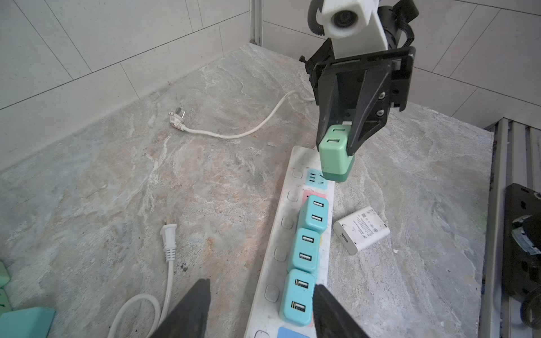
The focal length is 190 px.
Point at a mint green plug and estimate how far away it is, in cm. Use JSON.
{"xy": [337, 163], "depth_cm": 18.8}
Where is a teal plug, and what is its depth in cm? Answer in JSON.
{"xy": [314, 209], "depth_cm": 22.4}
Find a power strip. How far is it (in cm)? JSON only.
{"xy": [303, 181], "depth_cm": 30.1}
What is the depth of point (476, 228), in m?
0.292
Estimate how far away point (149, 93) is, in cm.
49.5
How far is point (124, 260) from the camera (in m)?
0.253
